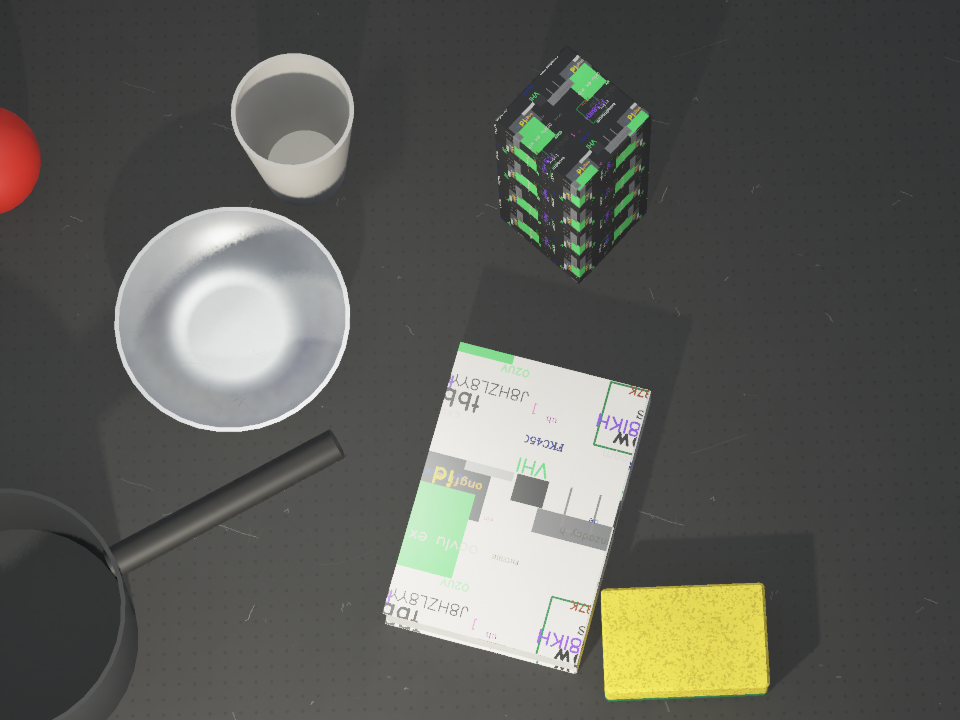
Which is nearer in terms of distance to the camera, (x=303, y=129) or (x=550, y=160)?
(x=550, y=160)

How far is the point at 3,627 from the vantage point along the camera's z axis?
2.510 meters

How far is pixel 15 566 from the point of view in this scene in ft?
8.273

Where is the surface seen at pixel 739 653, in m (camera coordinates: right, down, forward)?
(0.175, 0.198, 2.463)

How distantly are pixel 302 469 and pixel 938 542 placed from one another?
446mm

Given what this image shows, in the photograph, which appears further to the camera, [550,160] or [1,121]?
[1,121]

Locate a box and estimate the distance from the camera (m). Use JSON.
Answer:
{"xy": [573, 164], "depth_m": 2.389}

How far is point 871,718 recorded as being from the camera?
248.0 cm

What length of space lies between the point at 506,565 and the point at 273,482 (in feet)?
0.582

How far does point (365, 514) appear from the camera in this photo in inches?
99.60

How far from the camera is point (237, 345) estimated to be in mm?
2563

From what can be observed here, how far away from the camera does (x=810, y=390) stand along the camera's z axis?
100.27 inches

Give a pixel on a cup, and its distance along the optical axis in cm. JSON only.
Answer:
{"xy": [295, 126], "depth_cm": 260.1}

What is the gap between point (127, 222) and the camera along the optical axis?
8.515ft

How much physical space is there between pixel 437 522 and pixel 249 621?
147 mm

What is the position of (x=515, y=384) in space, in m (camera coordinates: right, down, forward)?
(0.024, 0.017, 2.520)

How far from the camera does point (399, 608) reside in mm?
2477

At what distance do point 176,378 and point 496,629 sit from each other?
0.291m
